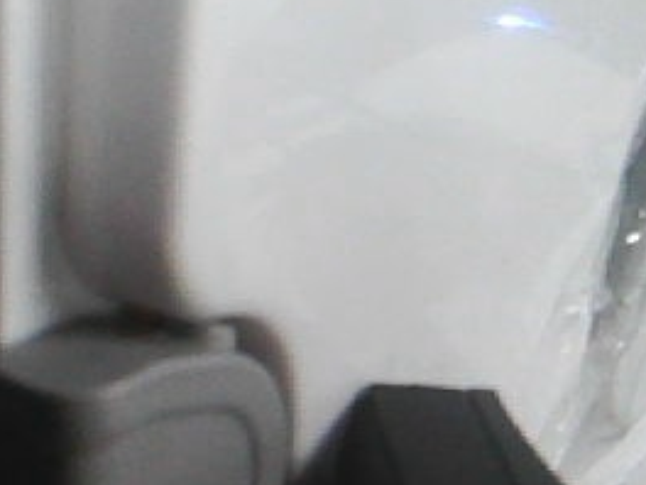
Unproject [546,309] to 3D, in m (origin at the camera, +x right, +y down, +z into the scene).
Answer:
(0.029, 0.009, 0.165)

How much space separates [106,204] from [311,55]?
2.3 cm

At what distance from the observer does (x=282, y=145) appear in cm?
10.5

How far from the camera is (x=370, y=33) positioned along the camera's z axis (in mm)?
111

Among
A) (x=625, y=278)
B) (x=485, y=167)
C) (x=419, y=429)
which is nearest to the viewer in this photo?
(x=419, y=429)

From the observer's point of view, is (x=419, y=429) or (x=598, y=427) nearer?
(x=419, y=429)

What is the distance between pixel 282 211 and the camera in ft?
0.35

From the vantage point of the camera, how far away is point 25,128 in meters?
0.09

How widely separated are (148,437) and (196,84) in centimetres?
2.8

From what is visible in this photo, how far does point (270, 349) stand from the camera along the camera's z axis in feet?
0.36

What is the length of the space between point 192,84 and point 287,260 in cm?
2.3

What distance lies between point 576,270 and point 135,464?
9.1cm

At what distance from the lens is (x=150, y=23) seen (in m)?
0.09

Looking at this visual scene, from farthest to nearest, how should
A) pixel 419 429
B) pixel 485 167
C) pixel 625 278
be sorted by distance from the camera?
pixel 625 278
pixel 485 167
pixel 419 429

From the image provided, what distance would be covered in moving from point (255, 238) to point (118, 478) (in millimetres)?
25

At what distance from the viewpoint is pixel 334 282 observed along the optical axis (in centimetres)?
11.8

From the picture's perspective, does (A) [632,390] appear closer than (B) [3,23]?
No

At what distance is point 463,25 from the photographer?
12.3cm

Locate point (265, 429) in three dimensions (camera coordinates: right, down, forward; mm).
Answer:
(-5, 16, 107)

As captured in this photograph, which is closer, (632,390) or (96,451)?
(96,451)

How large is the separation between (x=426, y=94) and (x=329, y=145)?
16mm

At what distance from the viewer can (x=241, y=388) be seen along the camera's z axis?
102mm

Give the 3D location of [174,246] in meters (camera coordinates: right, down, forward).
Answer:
(-0.012, 0.000, 0.097)
